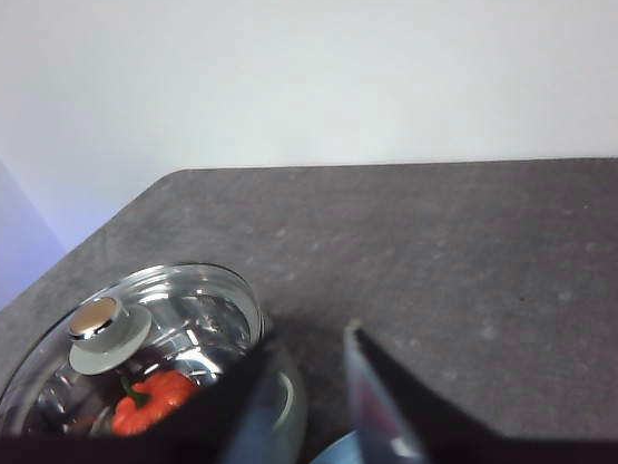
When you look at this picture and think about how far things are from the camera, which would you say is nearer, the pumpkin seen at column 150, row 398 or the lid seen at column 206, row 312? Should be the pumpkin.
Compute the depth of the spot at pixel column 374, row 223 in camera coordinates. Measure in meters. It's 0.722 m away.
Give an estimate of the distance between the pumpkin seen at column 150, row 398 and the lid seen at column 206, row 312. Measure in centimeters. It's about 10.5 cm.
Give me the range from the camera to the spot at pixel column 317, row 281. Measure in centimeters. It's 65.8 cm away.
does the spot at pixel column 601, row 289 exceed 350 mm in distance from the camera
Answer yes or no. Yes.
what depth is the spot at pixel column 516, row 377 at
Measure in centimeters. It's 45.5 cm away.
